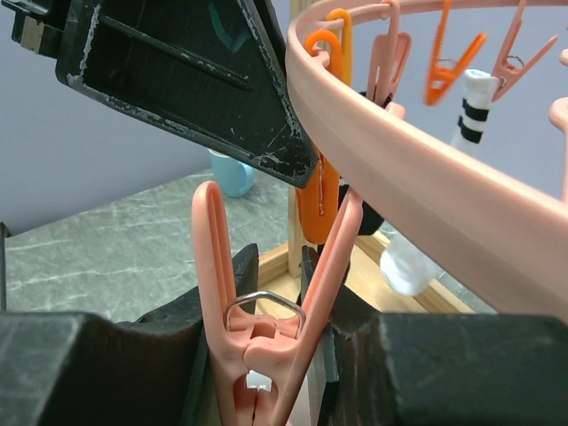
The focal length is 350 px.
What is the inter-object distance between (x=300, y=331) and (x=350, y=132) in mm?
40

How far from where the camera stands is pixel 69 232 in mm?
609

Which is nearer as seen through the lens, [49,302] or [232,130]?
[232,130]

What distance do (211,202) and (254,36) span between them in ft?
0.226

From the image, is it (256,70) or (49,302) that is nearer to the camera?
(256,70)

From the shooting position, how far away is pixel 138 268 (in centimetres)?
55.4

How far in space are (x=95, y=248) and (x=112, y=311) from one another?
136 mm

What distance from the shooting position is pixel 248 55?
0.379 ft

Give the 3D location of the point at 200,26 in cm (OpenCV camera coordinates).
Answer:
(-3.0, -6.1, 11.4)

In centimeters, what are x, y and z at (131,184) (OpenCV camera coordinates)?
(-32.2, -5.5, 70.4)

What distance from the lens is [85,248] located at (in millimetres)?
582

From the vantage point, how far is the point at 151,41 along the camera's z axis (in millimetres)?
114

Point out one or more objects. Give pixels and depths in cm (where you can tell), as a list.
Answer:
- orange clip (318, 209): 14.0 cm
- pink clip (213, 266): 7.1 cm
- ring (426, 178)
- teal cup (232, 173): 62.1 cm

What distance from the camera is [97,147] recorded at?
2.062 ft

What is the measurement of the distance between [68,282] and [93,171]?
0.218 meters

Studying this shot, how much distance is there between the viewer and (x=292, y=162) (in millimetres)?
123

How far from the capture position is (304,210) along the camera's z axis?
0.141 meters
